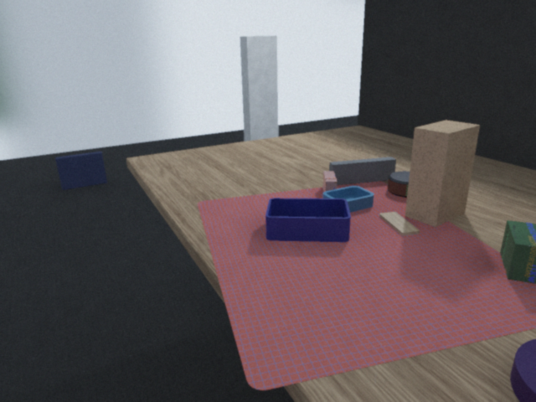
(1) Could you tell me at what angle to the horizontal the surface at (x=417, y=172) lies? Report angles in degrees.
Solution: 90
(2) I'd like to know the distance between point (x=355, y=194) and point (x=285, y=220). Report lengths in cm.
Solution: 24.9
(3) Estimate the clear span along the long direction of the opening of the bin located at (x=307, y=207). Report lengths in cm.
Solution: 13.4
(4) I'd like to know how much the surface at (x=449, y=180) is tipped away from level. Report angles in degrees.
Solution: 90
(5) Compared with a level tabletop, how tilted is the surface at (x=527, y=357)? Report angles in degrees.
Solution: 0
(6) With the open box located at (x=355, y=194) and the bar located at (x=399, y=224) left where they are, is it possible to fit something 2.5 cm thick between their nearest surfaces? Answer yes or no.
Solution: yes
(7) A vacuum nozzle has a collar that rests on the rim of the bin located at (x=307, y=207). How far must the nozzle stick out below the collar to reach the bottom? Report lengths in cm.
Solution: 3.9
